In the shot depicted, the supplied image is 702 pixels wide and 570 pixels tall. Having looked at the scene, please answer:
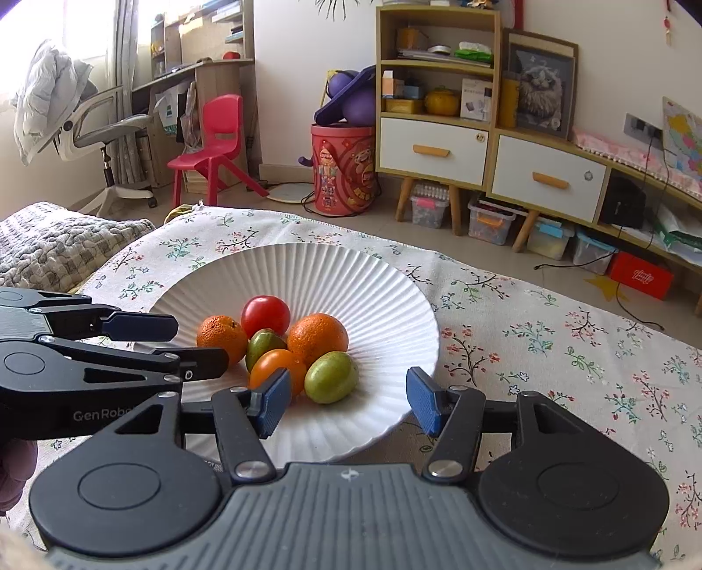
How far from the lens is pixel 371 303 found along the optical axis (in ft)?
0.83

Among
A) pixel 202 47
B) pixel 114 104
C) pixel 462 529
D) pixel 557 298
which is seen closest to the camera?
pixel 462 529

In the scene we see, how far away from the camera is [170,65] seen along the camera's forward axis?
4.941 feet

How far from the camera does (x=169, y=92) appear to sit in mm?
1334

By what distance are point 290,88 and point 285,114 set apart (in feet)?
0.46

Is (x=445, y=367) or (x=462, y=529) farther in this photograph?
(x=445, y=367)

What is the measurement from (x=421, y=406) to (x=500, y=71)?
3.385 feet

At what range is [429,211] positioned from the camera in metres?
1.12

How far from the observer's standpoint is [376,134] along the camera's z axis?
1.00 meters

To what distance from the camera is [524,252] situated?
103.5cm

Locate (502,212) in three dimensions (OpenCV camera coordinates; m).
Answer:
(0.525, -0.294, 1.006)

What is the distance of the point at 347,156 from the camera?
1110mm

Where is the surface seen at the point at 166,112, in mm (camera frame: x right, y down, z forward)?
(-1051, -1071, 1443)

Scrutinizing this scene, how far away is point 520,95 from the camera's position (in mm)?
878

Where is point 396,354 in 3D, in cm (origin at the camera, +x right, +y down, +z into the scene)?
(3.0, 3.6, 20.6)

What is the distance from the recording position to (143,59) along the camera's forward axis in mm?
1420

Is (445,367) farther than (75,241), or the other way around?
(75,241)

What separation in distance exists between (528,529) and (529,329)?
26.9cm

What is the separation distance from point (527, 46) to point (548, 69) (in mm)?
109

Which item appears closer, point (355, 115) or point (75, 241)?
point (75, 241)

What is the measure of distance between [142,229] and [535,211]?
1064 mm

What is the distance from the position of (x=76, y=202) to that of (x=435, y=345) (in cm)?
196.2

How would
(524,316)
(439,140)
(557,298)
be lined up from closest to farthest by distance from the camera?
(524,316), (557,298), (439,140)
